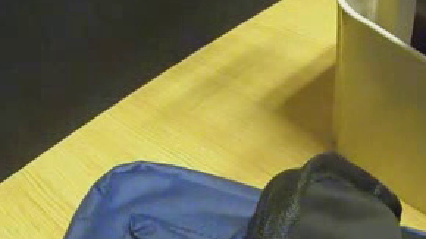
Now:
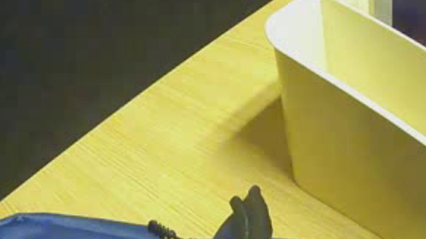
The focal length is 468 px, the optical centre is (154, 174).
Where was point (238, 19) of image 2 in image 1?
[268, 4]
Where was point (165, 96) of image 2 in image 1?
[197, 71]
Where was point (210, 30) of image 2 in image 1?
[243, 11]
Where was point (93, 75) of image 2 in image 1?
[131, 43]
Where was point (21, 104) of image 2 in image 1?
[58, 65]
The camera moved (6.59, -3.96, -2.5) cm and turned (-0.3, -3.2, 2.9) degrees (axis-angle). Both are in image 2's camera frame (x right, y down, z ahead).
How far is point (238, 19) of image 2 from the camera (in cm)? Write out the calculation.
In image 1: (268, 4)
Lens distortion: too large to triangulate
Estimated depth ≈ 66.6 cm
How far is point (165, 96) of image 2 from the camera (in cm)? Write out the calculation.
In image 1: (197, 71)
Lens distortion: too large to triangulate
Estimated depth ≈ 60.9 cm
